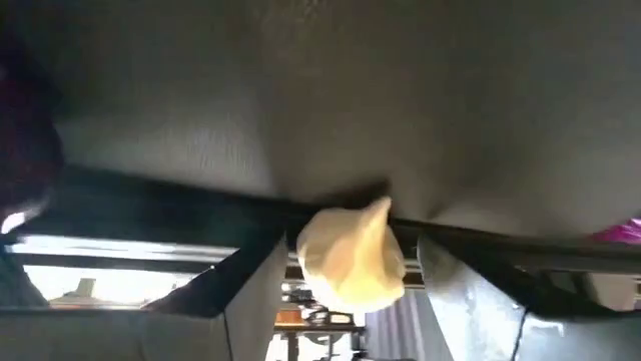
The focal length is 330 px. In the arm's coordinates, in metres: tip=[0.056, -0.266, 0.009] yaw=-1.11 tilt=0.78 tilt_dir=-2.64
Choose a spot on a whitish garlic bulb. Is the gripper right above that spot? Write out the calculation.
Whitish garlic bulb: at (350, 255)
Where the gripper would land: (353, 241)
Offset right in the image: about -0.002 m
Offset up in the image: about 0.013 m, after correcting for the viewing angle (in raw pixels, the point is below the landing spot)
Image right, in the arm's axes = (cos(yaw), sin(yaw)) = (cos(-1.11), sin(-1.11)) = (0.445, -0.896)
Image up, in the arm's axes = (-sin(yaw), cos(yaw)) = (0.896, 0.445)
Move = offset right * image right + offset up * image up = -0.002 * (0.445, -0.896) + 0.013 * (0.896, 0.445) = (0.011, 0.008) m
New position = tip + move = (0.056, -0.266) + (0.011, 0.008) = (0.067, -0.258) m
Length of the move = sqrt(0.011^2 + 0.008^2) = 0.014 m
Lined up (within 0.02 m)? 0.014 < 0.02, so yes
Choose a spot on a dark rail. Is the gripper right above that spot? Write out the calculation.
Dark rail: at (160, 201)
Where the gripper would land: (353, 241)
Offset right in the image: about -0.060 m
Offset up in the image: about 0.015 m
Image right, in the arm's axes = (cos(yaw), sin(yaw)) = (cos(-1.11), sin(-1.11)) = (0.445, -0.896)
Image up, in the arm's axes = (-sin(yaw), cos(yaw)) = (0.896, 0.445)
Move = offset right * image right + offset up * image up = -0.060 * (0.445, -0.896) + 0.015 * (0.896, 0.445) = (-0.013, 0.060) m
New position = tip + move = (0.056, -0.266) + (-0.013, 0.060) = (0.043, -0.206) m
Length of the move = sqrt((-0.013)^2 + 0.060^2) = 0.061 m
Lined up (within 0.02 m)? 0.061 >= 0.02, so no
